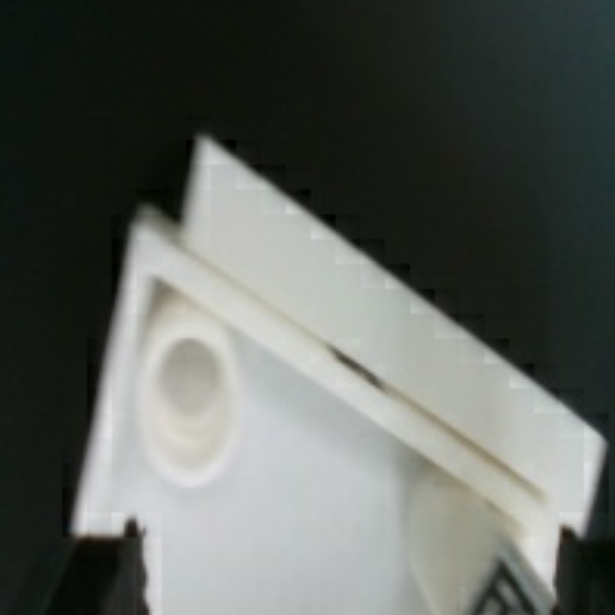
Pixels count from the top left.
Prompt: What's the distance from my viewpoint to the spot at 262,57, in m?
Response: 0.178 m

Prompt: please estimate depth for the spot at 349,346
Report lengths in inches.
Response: 6.7 in

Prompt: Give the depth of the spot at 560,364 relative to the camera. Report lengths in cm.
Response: 22.5 cm

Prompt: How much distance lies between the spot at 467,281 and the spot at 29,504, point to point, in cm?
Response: 17.8 cm

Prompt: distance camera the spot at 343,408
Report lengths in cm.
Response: 20.0 cm

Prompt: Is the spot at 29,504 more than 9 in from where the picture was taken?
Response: No

